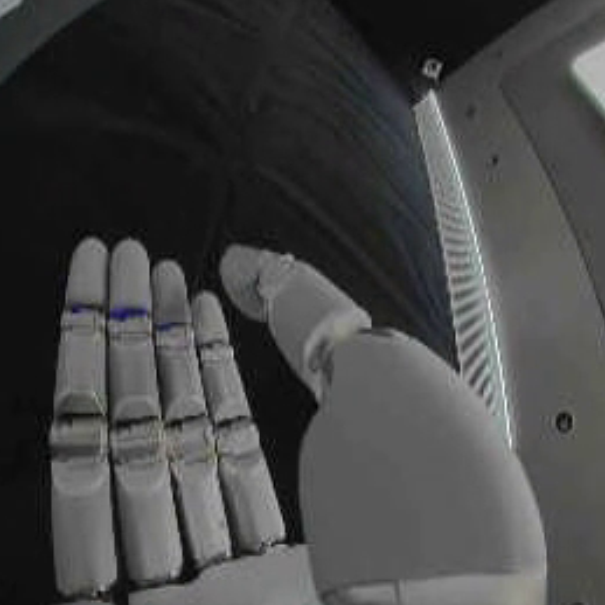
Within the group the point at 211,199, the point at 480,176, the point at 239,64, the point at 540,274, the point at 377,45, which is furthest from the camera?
the point at 377,45

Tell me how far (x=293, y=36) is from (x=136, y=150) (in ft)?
3.942

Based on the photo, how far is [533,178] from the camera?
5.086 ft

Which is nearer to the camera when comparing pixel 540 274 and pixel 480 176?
pixel 540 274

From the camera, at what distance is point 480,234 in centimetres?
184.0

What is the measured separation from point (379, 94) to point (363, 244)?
57.55 inches

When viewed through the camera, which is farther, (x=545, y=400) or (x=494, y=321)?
(x=494, y=321)

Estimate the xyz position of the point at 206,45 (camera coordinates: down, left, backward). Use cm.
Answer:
(-74.1, 32.5, -96.1)

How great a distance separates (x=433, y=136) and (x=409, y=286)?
5.608ft

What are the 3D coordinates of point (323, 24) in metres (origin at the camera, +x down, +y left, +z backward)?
(-1.526, -0.151, -1.861)

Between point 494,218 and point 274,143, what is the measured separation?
1.489 m

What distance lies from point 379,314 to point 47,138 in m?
1.119

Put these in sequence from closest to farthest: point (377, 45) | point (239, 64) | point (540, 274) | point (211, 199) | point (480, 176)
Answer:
point (211, 199) < point (239, 64) < point (540, 274) < point (480, 176) < point (377, 45)

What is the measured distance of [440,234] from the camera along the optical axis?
2160 mm

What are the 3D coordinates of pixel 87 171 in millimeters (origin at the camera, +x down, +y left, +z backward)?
(-241, 451, -560)

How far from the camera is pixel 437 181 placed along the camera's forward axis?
2356mm

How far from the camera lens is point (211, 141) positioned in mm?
839

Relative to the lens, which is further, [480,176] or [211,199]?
[480,176]

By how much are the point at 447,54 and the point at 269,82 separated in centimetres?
231.7

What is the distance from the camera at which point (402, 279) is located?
1437mm

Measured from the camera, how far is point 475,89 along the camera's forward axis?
2.203 meters

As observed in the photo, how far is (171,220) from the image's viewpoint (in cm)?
67.6

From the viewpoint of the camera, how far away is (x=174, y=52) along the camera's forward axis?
0.840 m
